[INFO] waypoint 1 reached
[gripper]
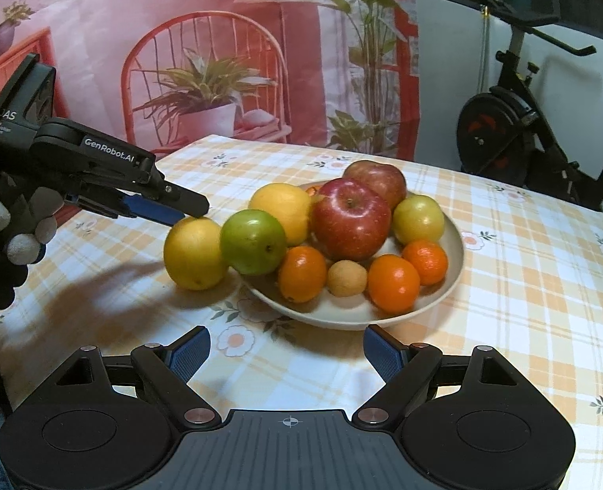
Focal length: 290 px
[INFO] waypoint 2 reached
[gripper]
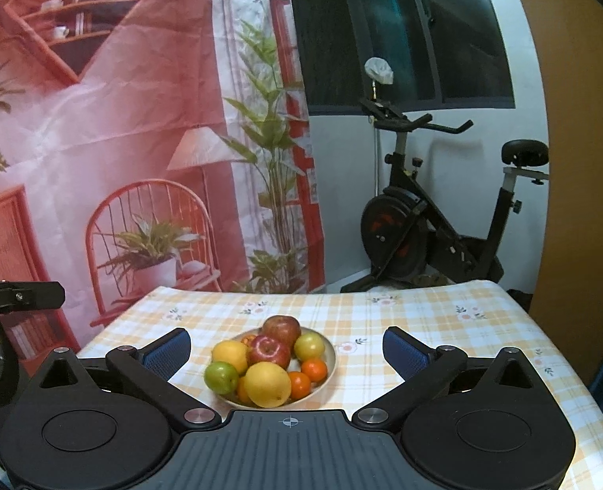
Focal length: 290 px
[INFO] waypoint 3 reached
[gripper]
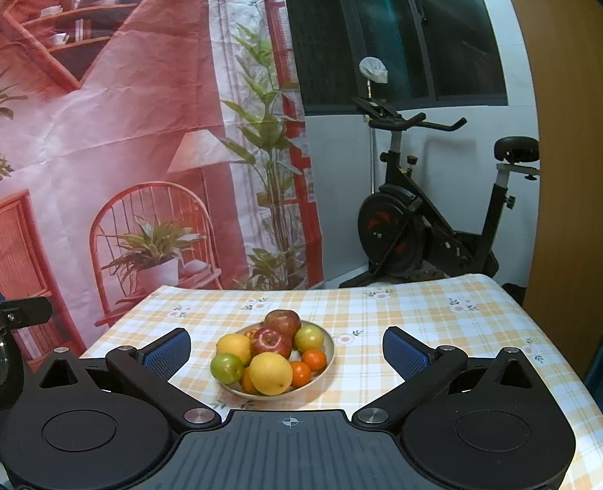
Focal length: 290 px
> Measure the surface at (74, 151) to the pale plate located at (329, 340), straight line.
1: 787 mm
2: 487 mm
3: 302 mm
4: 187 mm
1: 787 mm
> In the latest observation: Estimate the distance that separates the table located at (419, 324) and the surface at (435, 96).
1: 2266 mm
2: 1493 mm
2: 1493 mm
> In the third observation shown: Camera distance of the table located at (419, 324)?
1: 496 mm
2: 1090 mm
1: 496 mm
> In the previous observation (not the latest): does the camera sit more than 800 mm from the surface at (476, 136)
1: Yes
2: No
1: Yes
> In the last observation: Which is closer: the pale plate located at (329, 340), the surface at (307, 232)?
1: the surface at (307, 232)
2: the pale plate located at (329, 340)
2: the pale plate located at (329, 340)
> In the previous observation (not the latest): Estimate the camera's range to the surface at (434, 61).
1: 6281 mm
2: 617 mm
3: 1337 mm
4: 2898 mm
3: 1337 mm
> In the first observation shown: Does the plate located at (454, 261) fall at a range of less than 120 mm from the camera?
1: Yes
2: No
2: No
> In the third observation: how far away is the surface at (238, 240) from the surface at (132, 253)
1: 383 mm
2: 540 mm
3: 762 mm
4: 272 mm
1: 383 mm
